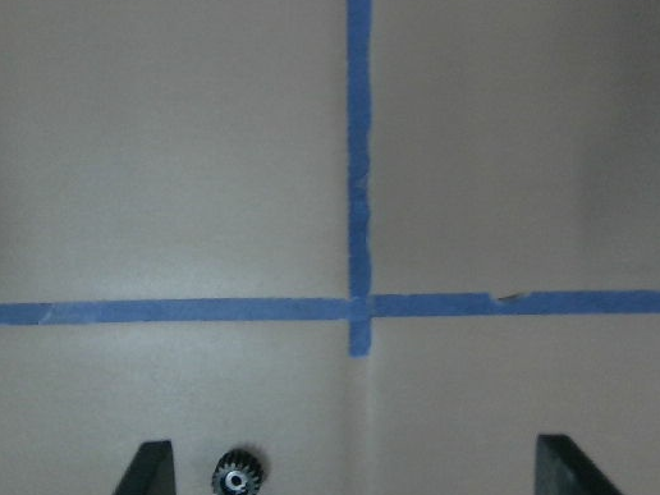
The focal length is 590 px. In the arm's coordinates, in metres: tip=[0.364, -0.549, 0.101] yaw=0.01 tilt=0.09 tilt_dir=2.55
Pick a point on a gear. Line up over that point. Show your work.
Gear: at (237, 479)
Going straight down, the gripper lands at: (351, 354)
Error right in the picture ≈ -0.052 m
Error up in the picture ≈ -0.056 m
Picture right, in the arm's axes = (cos(yaw), sin(yaw)) = (cos(0.01), sin(0.01)) = (1.000, 0.010)
Picture up, in the arm's axes = (-sin(yaw), cos(yaw)) = (-0.010, 1.000)
Move = error right × picture right + error up × picture up = -0.052 × (1.000, 0.010) + (-0.056) × (-0.010, 1.000) = (-0.051, -0.057) m
Goal = tip + move = (0.364, -0.549) + (-0.051, -0.057) = (0.313, -0.606) m
Length of the move = √((-0.051)² + (-0.057)²) = 0.076 m
Lined up already (within 0.02 m)? 0.076 ≥ 0.02, so no
